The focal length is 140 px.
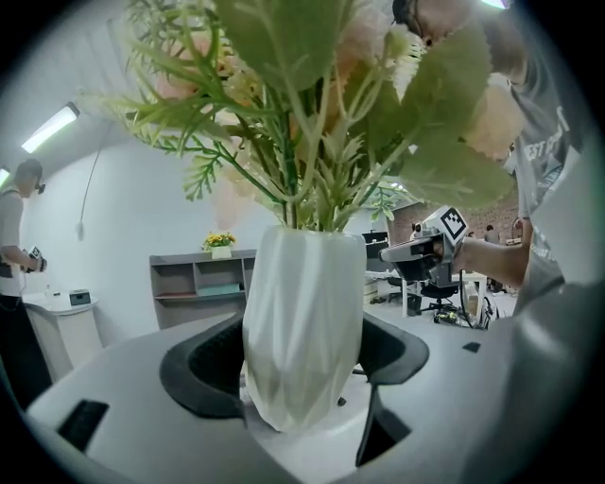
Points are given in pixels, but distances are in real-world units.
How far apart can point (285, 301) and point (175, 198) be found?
123.0cm

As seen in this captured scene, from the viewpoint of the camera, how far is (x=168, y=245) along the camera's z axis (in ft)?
2.521

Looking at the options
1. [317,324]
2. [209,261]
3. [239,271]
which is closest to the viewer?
[317,324]

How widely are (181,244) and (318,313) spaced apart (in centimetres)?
110.2

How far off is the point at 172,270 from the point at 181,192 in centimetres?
56.8

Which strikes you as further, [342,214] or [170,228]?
[170,228]

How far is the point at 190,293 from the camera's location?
72.8cm

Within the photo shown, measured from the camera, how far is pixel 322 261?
0.077m

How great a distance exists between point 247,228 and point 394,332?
3.378ft

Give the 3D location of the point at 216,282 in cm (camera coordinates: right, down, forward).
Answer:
(-57.7, 26.7, 85.8)

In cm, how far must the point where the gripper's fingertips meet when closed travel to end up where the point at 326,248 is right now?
6.0

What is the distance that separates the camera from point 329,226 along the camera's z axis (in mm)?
88

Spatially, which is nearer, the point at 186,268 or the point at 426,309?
the point at 186,268

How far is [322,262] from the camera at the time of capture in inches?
3.01

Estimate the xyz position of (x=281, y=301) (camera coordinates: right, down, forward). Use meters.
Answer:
(-0.012, 0.033, 0.077)

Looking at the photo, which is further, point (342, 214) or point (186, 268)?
point (186, 268)

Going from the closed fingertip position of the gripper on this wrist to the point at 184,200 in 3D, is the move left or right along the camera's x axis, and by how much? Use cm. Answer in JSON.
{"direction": "left", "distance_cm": 85.6}

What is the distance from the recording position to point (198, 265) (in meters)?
0.793

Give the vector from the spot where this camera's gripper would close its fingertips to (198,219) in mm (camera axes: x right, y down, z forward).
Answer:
(-729, -214, 759)

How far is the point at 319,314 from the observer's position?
0.244 feet

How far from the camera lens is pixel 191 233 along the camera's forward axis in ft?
2.753

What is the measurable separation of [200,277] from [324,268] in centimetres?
100.3

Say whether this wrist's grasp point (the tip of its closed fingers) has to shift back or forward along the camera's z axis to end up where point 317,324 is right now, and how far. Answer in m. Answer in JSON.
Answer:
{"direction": "back", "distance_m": 0.036}

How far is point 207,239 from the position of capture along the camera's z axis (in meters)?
0.773

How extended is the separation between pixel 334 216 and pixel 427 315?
2716 millimetres

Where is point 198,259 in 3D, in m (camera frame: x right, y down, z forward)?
(-0.630, 0.104, 0.761)

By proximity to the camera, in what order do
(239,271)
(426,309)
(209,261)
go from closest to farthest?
(209,261) → (239,271) → (426,309)
